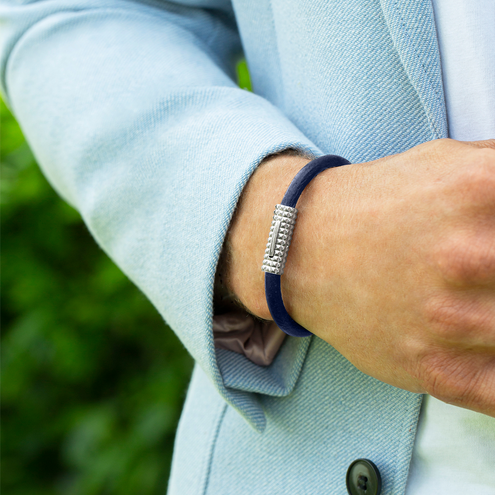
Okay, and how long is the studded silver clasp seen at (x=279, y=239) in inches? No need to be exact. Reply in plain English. That's around 1 inch.
